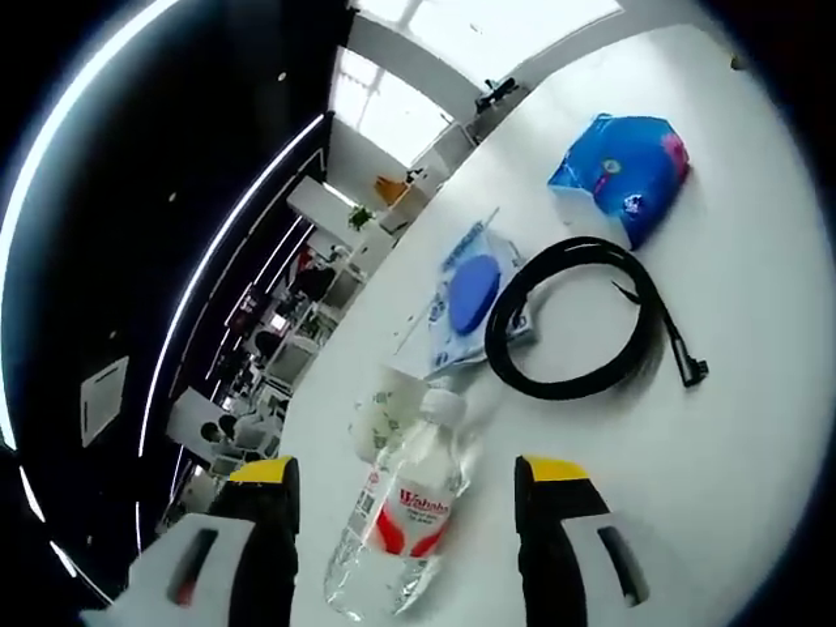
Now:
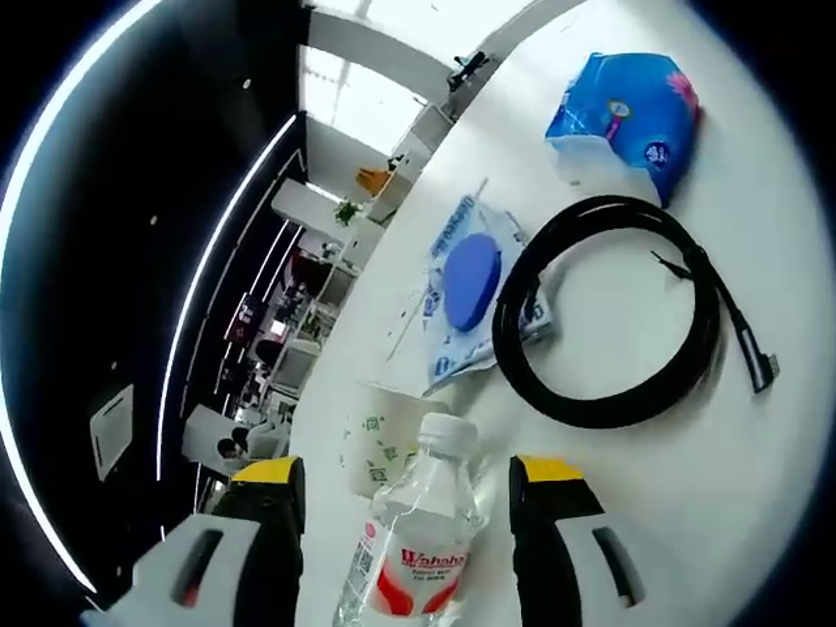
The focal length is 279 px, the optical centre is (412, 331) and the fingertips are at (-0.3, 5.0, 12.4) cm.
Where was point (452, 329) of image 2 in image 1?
[453, 332]
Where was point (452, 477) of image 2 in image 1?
[445, 443]
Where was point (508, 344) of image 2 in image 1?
[496, 344]
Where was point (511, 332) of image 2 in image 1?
[499, 335]
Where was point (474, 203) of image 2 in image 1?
[484, 228]
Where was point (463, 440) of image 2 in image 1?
[456, 412]
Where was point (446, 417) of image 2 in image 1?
[444, 393]
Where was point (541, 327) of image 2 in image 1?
[523, 332]
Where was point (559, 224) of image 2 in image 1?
[548, 255]
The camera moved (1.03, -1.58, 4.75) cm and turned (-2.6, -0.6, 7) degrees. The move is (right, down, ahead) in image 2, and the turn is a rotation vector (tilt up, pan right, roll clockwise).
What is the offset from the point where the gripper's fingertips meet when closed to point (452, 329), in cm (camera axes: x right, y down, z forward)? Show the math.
In image 1: (453, 332)
Lens distortion: small
Corrected for the turn = (453, 332) rotated by (2.6, 0.6, -7) degrees = (455, 314)
Parallax in y = 314 - 329 = -15 px
Pixels from centre = 314 - 331 = -17 px
Depth = (focal length * move down - pixels from centre * move ahead) / parallax = (279 * (-1.58) - (-17) * 4.75) / (-15) = (-440.82 - (-80.75)) / (-15) = -360.07 / (-15) = 24.0 cm
Right of the camera = (x - centre x) * depth / focal length = (452 - 412) * 24.0 / 279 = 3.4 cm
Down from the camera = (y - centre y) * depth / focal length = (329 - 331) * 24.0 / 279 = -0.2 cm
Offset = (right, down, depth) - fingertips = (3.4, -0.2, 24.0) - (-0.3, 5.0, 12.4) = (3.7, -5.2, 11.6) cm
Would the fingertips close on that exact spot? no
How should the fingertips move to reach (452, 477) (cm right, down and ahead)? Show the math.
In image 1: (445, 443)
Lens distortion: too large to triangulate
Depth by eye ~ 13.3 cm
Right of the camera ~ 2.1 cm
Down from the camera ~ 7.8 cm
Offset = (right, down, depth) - fingertips = (2.1, 7.8, 13.3) - (-0.3, 5.0, 12.4) = (2.4, 2.8, 0.9) cm
Would the fingertips close on that exact spot? no
